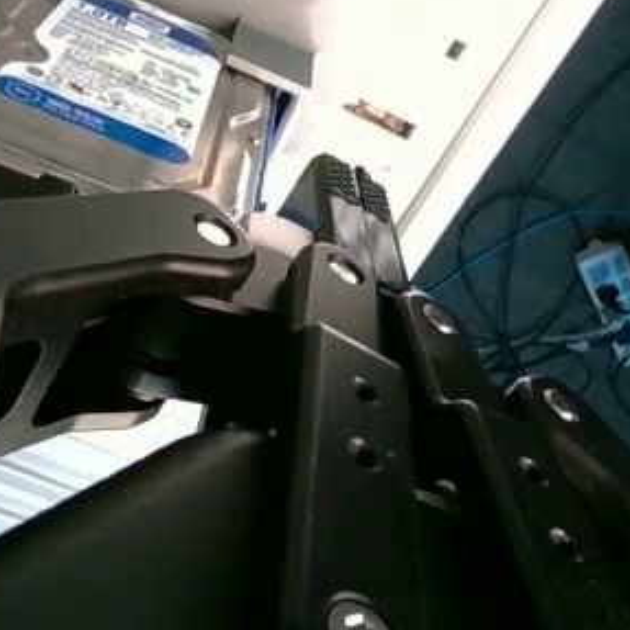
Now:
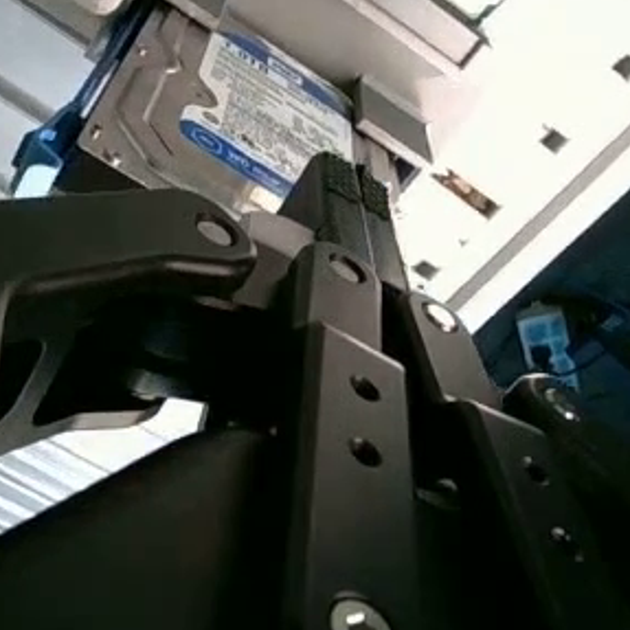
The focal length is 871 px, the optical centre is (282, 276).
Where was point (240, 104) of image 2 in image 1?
[78, 56]
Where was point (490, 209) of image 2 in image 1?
[408, 130]
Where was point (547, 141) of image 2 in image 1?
[451, 52]
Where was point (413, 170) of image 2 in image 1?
[292, 98]
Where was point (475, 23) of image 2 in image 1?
out of view
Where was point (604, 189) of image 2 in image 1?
[517, 90]
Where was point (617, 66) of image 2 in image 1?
out of view
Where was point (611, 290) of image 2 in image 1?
out of view
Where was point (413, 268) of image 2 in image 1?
hidden
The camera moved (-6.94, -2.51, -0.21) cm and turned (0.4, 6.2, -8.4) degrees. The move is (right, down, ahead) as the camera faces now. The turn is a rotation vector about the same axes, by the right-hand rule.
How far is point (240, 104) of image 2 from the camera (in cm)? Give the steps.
Same point in image 1: (78, 56)
Lens distortion: small
Corrected for the turn = (78, 56) rotated by (-0.4, -6.2, 8.4) degrees = (12, 21)
Parallax in x = 12 - 240 = -228 px
Pixels from centre = 12 - 282 = -270 px
Depth = (focal length * move right - pixels from centre * move ahead) / parallax = (871 * (-6.94) - (-270) * (-0.21)) / (-228) = (-6044.74 - 56.7) / (-228) = -6101.44 / (-228) = 26.8 cm
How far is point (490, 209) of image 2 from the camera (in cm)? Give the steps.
Same point in image 1: (408, 130)
Lens distortion: small
Corrected for the turn = (408, 130) rotated by (-0.4, -6.2, 8.4) degrees = (332, 151)
Parallax in x = 332 - 490 = -158 px
Pixels from centre = 332 - 282 = 50 px
Depth = (focal length * move right - pixels from centre * move ahead) / parallax = (871 * (-6.94) - 50 * (-0.21)) / (-158) = (-6044.74 - (-10.5)) / (-158) = -6034.24 / (-158) = 38.2 cm
